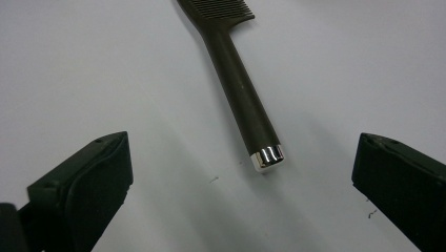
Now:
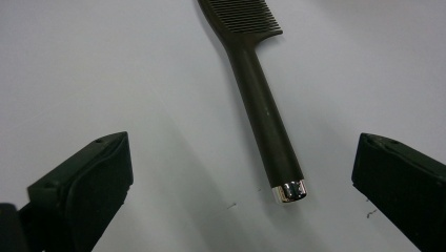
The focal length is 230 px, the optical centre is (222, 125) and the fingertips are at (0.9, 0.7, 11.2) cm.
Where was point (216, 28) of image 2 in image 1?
[191, 17]
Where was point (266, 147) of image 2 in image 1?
[242, 117]
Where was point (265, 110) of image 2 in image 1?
[240, 84]
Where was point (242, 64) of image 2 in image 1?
[217, 46]
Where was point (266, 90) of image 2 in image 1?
[240, 67]
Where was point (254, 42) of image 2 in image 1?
[228, 26]
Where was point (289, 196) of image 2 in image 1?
[267, 162]
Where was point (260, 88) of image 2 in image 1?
[234, 66]
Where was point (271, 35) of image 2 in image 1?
[245, 19]
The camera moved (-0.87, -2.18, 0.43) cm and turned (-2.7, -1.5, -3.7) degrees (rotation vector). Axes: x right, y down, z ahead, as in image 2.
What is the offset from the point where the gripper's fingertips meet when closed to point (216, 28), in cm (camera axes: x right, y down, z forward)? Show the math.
In image 1: (191, 17)
Lens distortion: small
Without the rotation = (191, 17) rotated by (2.7, 1.5, 3.7) degrees = (204, 2)
Disparity in y = 2 - 28 = -26 px
Pixels from centre = 2 - 125 = -123 px
Depth = (focal length * move down - pixels from centre * move ahead) / disparity = (230 * (-2.18) - (-123) * 0.43) / (-26) = (-501.4 - (-52.89)) / (-26) = -448.51 / (-26) = 17.3 cm
Right of the camera = (x - centre x) * depth / focal length = (216 - 222) * 17.3 / 230 = -0.5 cm
Down from the camera = (y - centre y) * depth / focal length = (28 - 125) * 17.3 / 230 = -7.3 cm
From the fingertips = (right, down, depth) - fingertips = (-0.5, -7.3, 17.3) - (0.9, 0.7, 11.2) = (-1.4, -8.0, 6.1) cm
Between the fingers? no
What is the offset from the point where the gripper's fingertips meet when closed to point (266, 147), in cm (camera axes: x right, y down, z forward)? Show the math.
In image 1: (242, 117)
Lens distortion: small
Without the rotation = (242, 117) rotated by (2.7, 1.5, 3.7) degrees = (249, 108)
Disparity in y = 108 - 147 = -39 px
Pixels from centre = 108 - 125 = -17 px
Depth = (focal length * move down - pixels from centre * move ahead) / disparity = (230 * (-2.18) - (-17) * 0.43) / (-39) = (-501.4 - (-7.31)) / (-39) = -494.09 / (-39) = 12.7 cm
Right of the camera = (x - centre x) * depth / focal length = (266 - 222) * 12.7 / 230 = 2.4 cm
Down from the camera = (y - centre y) * depth / focal length = (147 - 125) * 12.7 / 230 = 1.2 cm
From the fingertips = (right, down, depth) - fingertips = (2.4, 1.2, 12.7) - (0.9, 0.7, 11.2) = (1.5, 0.5, 1.5) cm
Between the fingers? maybe
